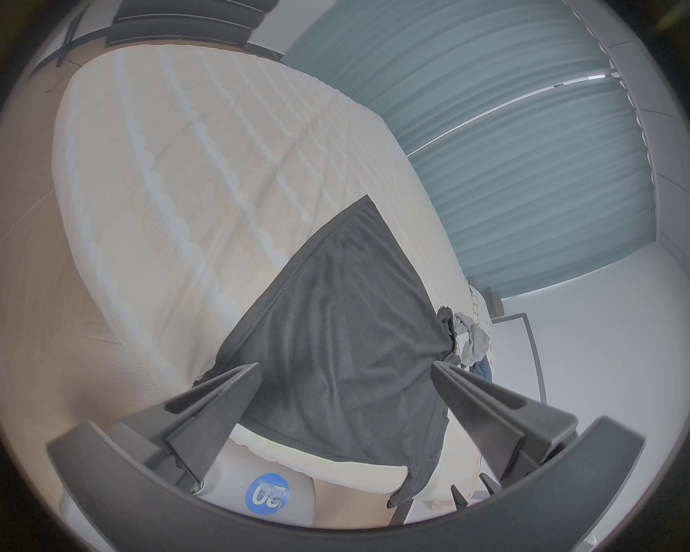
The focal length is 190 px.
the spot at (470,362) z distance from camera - 59.5 centimeters
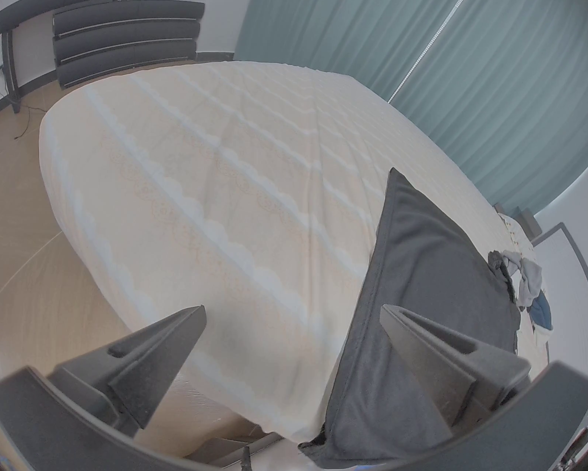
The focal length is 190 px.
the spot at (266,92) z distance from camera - 31.7 centimeters
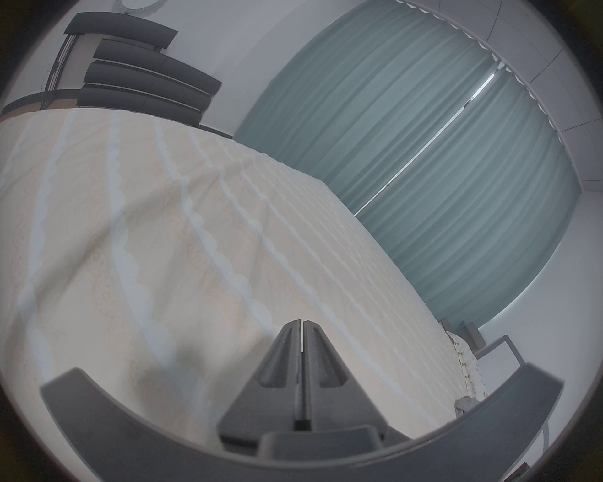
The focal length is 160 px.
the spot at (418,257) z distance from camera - 114.0 centimeters
